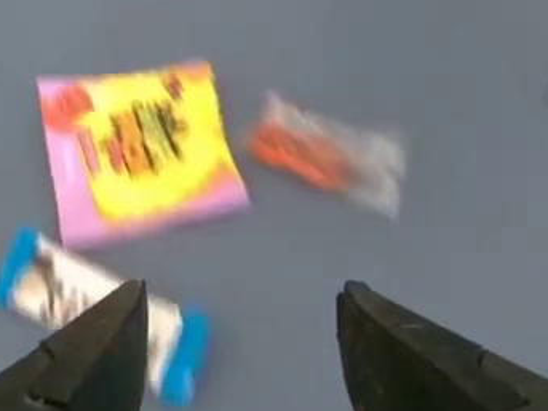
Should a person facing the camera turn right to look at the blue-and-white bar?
Yes
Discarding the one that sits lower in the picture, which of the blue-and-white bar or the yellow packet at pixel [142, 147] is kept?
The yellow packet
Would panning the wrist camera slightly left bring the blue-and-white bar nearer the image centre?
Yes
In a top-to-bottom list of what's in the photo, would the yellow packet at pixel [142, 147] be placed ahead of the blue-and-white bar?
Yes
